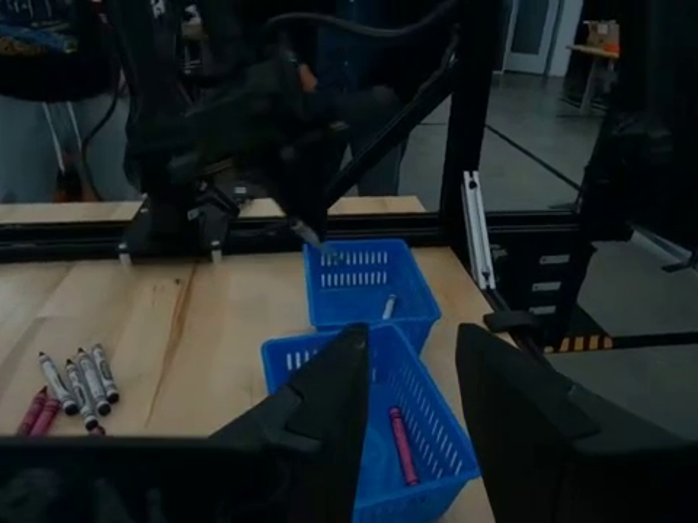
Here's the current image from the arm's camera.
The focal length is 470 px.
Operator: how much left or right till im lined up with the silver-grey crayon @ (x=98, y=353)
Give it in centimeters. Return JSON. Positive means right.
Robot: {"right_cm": -25.6}
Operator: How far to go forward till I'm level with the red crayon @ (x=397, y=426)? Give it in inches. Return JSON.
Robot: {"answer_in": 7.9}
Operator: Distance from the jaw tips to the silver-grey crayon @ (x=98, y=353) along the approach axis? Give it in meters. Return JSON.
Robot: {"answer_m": 0.267}
